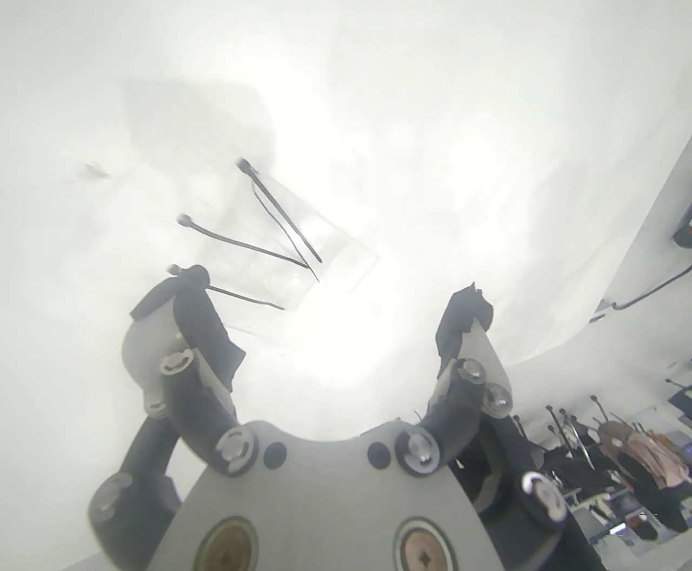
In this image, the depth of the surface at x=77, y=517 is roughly 10.9in.
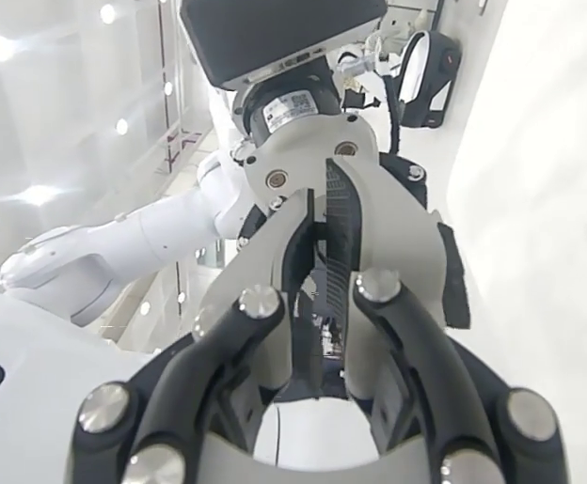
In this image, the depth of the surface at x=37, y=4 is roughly 204.6in.
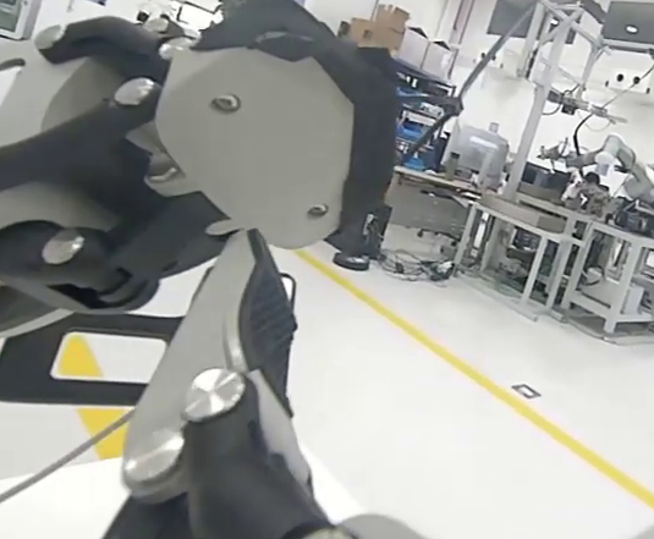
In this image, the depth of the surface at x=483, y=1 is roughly 278.4in.
